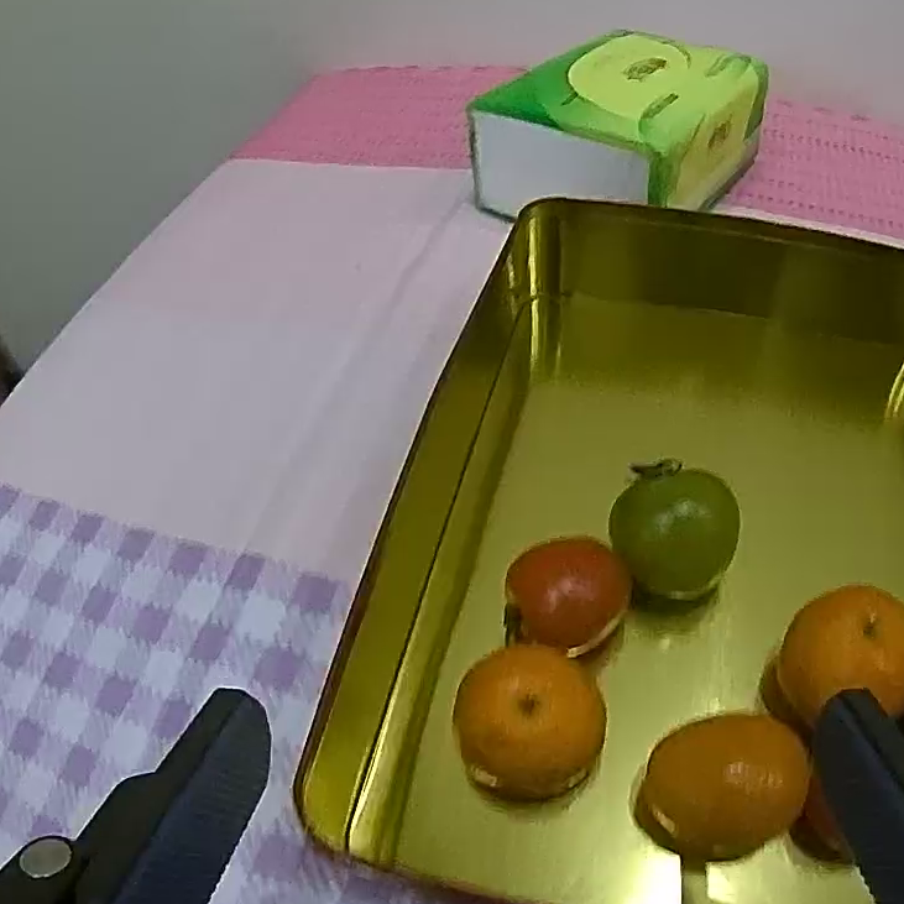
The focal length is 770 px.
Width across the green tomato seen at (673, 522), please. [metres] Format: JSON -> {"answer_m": 0.037}
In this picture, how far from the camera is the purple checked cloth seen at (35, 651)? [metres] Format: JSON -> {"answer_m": 0.217}
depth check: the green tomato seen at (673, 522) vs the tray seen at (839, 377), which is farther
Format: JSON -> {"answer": "tray"}
